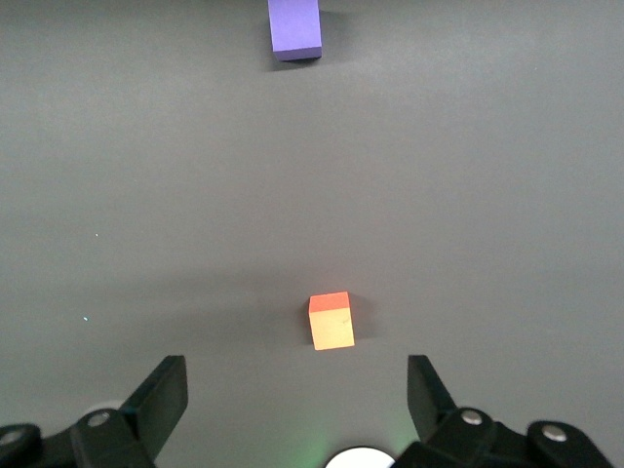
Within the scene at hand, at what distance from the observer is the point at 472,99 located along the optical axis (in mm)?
528

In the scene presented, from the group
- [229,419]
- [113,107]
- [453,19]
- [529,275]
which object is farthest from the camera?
[229,419]

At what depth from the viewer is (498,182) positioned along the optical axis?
1.819 feet

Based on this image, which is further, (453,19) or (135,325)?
(135,325)

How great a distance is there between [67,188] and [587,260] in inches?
31.91

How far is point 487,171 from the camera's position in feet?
1.806

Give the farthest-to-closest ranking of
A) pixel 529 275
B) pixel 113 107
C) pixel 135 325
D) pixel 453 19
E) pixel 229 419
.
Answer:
1. pixel 229 419
2. pixel 135 325
3. pixel 529 275
4. pixel 113 107
5. pixel 453 19

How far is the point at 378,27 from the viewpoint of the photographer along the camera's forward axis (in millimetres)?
509

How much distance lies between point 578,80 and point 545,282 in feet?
0.976

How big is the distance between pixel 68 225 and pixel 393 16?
575 millimetres

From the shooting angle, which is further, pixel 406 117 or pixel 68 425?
pixel 68 425

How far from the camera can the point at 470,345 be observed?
0.620m

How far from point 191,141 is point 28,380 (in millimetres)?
523

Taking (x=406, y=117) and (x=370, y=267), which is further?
(x=370, y=267)

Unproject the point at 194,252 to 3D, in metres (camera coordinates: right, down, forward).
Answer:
(-0.189, 0.026, 0.595)

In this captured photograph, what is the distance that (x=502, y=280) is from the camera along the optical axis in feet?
1.938

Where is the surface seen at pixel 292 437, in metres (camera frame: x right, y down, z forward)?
(-0.039, 0.363, 0.675)

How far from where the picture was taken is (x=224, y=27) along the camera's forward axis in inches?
20.24

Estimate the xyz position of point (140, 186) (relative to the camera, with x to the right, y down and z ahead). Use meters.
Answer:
(-0.264, -0.074, 0.572)

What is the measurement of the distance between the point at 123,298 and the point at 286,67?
1.464 feet

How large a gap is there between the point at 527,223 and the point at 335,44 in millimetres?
386

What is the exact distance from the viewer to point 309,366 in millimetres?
638

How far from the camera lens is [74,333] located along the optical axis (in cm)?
63.6
